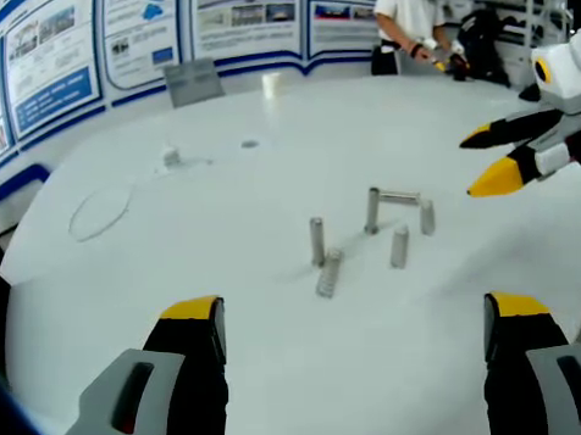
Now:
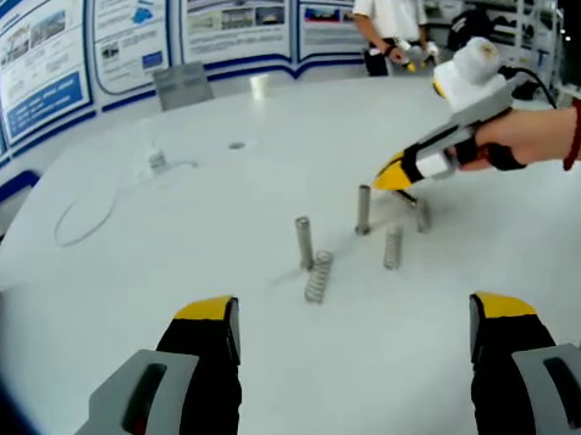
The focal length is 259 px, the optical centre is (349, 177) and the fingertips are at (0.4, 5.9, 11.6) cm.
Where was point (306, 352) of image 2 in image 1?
[316, 345]
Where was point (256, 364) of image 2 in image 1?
[266, 358]
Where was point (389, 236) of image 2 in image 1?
[396, 236]
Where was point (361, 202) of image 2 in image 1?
[371, 204]
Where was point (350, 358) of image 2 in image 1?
[358, 351]
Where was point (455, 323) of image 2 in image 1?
[463, 322]
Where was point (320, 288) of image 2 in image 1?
[331, 285]
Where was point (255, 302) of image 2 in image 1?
[266, 298]
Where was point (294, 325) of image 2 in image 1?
[305, 320]
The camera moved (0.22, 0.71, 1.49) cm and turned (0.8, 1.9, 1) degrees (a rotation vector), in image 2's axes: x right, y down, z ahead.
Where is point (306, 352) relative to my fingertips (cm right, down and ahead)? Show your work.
Match in image 1: (316, 345)
Lens distortion: too large to triangulate
Depth ~ 16.0 cm
Right of the camera ~ -3.2 cm
Down from the camera ~ 13.2 cm
From the fingertips = (right, down, depth) - fingertips = (-3.2, 13.2, 16.0) - (0.4, 5.9, 11.6) = (-3.6, 7.3, 4.4) cm
Would closing now pinch that exact spot? no
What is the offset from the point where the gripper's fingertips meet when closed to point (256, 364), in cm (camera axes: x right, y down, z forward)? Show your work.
Match in image 1: (266, 358)
Lens distortion: too large to triangulate
Depth ~ 14.6 cm
Right of the camera ~ -6.9 cm
Down from the camera ~ 14.0 cm
From the fingertips = (right, down, depth) - fingertips = (-6.9, 14.0, 14.6) - (0.4, 5.9, 11.6) = (-7.3, 8.1, 3.0) cm
Would closing now pinch that exact spot? no
